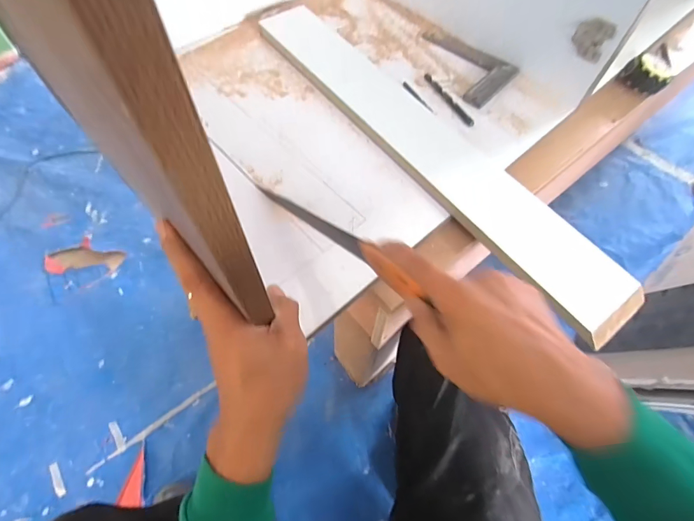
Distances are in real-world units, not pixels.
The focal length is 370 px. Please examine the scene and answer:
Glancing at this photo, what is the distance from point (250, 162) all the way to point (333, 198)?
0.432 feet

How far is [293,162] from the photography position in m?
0.524

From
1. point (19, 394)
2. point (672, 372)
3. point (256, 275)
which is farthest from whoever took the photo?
point (19, 394)

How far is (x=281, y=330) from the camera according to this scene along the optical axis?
298mm

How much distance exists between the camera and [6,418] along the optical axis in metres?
0.962

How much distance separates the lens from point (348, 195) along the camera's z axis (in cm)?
49.8

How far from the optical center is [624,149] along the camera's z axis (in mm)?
1403

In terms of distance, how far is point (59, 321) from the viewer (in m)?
1.081

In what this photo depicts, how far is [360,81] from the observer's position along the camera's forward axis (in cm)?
58.4

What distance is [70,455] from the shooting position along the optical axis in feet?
3.014

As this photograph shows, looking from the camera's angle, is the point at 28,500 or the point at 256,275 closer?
the point at 256,275

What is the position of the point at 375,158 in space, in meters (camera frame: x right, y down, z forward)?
(0.040, -0.144, 0.526)

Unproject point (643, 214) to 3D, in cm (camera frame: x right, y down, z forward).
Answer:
(100.6, -15.4, 126.4)

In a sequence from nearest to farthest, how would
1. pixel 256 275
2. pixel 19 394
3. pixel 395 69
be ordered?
pixel 256 275 → pixel 395 69 → pixel 19 394

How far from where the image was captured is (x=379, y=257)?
0.346 metres

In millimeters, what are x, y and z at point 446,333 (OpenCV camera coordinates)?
(74, 54, 278)

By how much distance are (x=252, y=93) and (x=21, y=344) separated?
1029 mm

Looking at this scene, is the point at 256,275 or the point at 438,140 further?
the point at 438,140

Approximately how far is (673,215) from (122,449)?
1.788m

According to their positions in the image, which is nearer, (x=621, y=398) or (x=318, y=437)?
(x=621, y=398)

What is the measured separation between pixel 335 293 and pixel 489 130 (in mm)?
354

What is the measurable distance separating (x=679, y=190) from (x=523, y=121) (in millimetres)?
1153

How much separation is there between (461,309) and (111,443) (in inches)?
40.52
